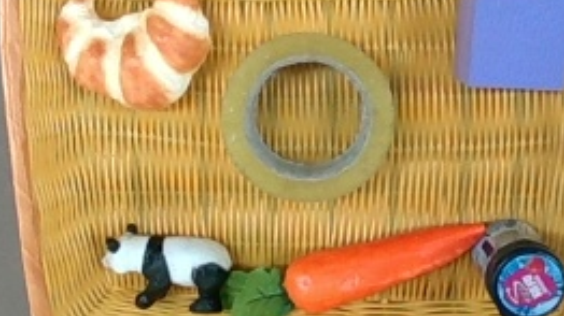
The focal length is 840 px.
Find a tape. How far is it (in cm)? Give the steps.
Pixel: (291, 179)
Edges: (222, 116), (395, 116)
Size in pixels = 395 - 222 = 173 px
True size: about 11.1 cm
Depth = focal length * true size / size in pixels = 840 * 11.1 / 173 = 53.9 cm
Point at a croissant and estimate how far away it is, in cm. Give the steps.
Pixel: (138, 59)
Edges: (68, 66), (206, 27)
Size in pixels = sqrt((206 - 68)^2 + (66 - 27)^2) = 143 px
True size: about 9.6 cm
Depth = focal length * true size / size in pixels = 840 * 9.6 / 143 = 56.4 cm
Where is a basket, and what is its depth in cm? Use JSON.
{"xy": [478, 155], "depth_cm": 58.7}
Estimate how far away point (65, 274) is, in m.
0.580
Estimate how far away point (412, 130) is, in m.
0.587
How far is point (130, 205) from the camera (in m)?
0.607
